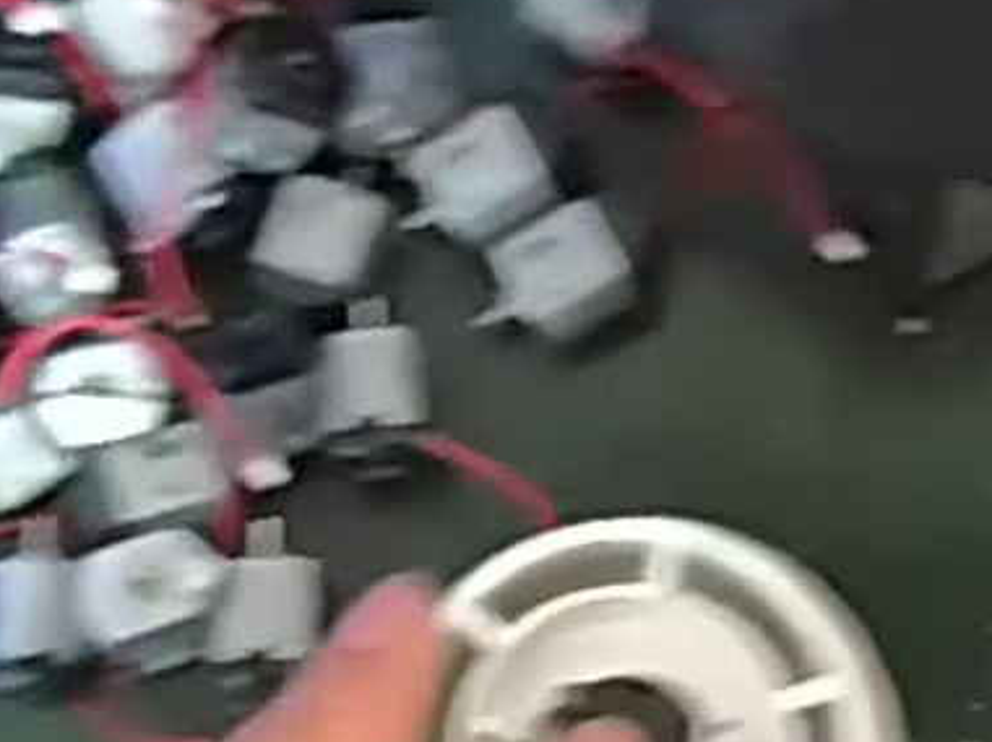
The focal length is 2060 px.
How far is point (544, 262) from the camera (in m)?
0.315
